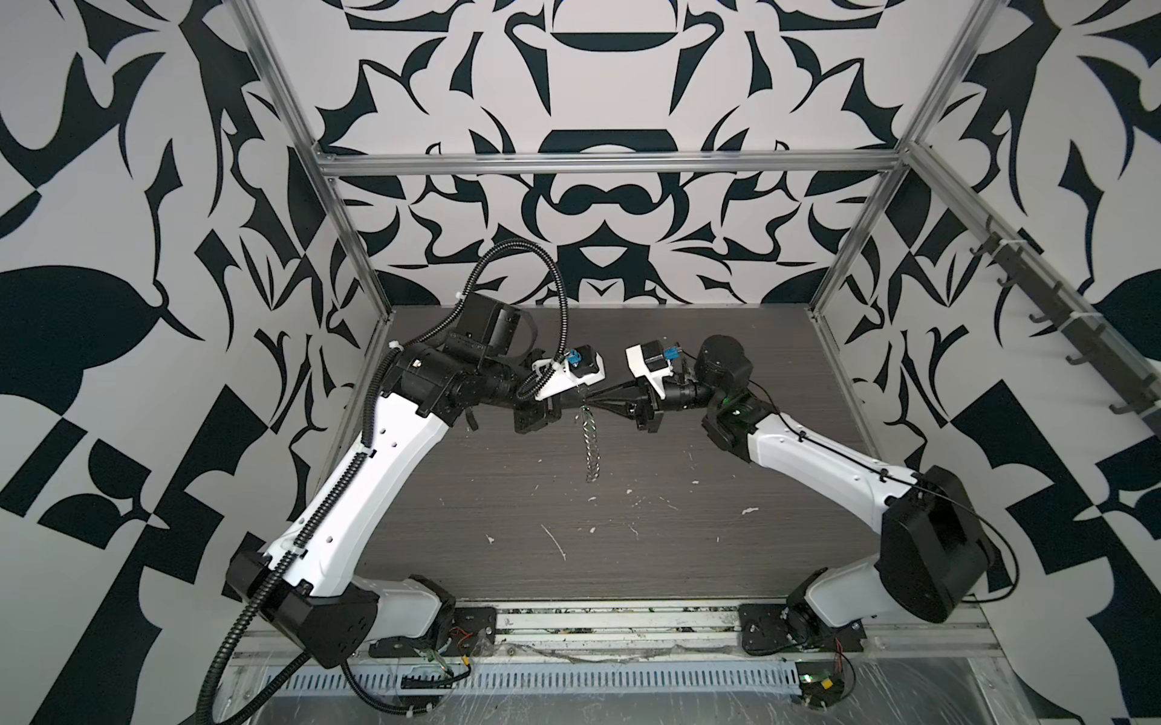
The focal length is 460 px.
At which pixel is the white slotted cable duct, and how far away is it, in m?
(523, 679), 0.715 m
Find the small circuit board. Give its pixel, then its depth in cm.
(820, 684), 71.6 cm
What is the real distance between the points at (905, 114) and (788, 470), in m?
0.780
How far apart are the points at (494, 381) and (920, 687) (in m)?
0.806
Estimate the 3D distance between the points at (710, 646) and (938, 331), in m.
0.702
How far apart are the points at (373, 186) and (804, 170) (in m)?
0.938
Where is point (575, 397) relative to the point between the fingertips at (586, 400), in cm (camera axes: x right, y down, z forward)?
-1.5, -0.6, -2.8
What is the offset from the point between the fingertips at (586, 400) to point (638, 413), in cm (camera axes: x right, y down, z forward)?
7.5, 1.9, -0.5
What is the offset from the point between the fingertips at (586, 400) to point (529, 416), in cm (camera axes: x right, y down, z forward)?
-7.4, 1.3, -7.7
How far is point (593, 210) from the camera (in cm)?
105.3
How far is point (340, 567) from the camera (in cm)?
40.9
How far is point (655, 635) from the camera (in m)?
0.760
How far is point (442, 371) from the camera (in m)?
0.456
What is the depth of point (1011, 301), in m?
0.730
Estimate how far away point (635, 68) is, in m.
0.822
